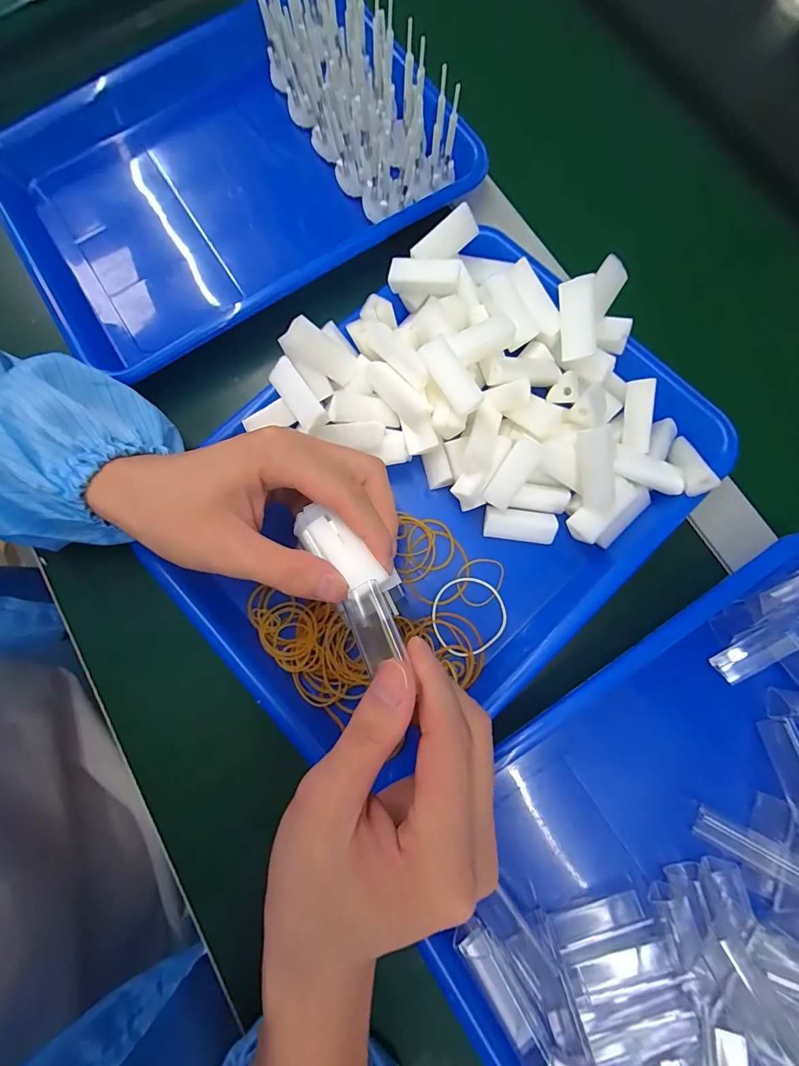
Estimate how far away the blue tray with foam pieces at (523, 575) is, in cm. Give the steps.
Endpoints: (622, 320), (257, 701)
Real size ~ 33.1 cm
Apparent size = sqrt((622 - 257)**2 + (701 - 320)**2) = 528 px
Focal length ~ 430 px
Distance from the camera = focal length * real size / apparent size = 430 * 33.1 / 528 = 27.0 cm
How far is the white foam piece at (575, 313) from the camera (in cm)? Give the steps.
Endpoints: (576, 277), (578, 360)
Real size ~ 5.1 cm
Apparent size = sqrt((578 - 576)**2 + (360 - 277)**2) = 83 px
Distance from the camera = focal length * real size / apparent size = 430 * 5.1 / 83 = 26.4 cm
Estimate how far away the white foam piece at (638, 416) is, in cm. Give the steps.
Endpoints: (641, 379), (634, 452)
Real size ~ 4.7 cm
Apparent size = sqrt((641 - 634)**2 + (452 - 379)**2) = 73 px
Distance from the camera = focal length * real size / apparent size = 430 * 4.7 / 73 = 27.7 cm
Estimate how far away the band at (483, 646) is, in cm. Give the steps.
Endpoints: (464, 576), (464, 656)
Real size ~ 5.1 cm
Apparent size = 656 - 576 = 80 px
Distance from the camera = focal length * real size / apparent size = 430 * 5.1 / 80 = 27.4 cm
